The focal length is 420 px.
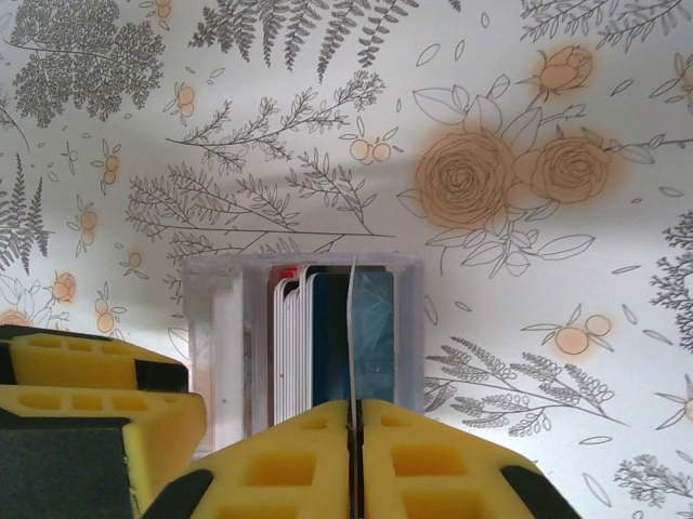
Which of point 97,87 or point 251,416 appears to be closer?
point 251,416

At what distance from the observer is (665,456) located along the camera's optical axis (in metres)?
0.15

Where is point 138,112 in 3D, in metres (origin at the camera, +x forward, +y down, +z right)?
(0.237, -0.083, -0.120)

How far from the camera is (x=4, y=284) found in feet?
0.89

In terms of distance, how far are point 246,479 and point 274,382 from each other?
96 mm

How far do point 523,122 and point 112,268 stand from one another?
0.746ft

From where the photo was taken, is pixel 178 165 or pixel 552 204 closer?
pixel 552 204

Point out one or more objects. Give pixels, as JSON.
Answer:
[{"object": "clear plastic box", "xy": [222, 324]}]

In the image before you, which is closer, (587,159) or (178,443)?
(178,443)

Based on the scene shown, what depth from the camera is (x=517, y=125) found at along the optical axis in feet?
0.56

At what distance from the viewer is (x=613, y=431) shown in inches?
6.24

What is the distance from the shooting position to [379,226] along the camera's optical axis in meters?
0.19

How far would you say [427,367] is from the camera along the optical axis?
0.596 ft

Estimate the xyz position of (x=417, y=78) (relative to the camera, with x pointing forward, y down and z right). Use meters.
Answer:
(0.185, -0.080, 0.030)

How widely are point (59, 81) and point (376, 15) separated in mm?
203

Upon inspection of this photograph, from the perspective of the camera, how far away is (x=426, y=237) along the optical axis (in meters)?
0.18

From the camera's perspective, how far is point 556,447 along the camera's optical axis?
0.541ft

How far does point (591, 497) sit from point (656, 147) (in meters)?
0.14
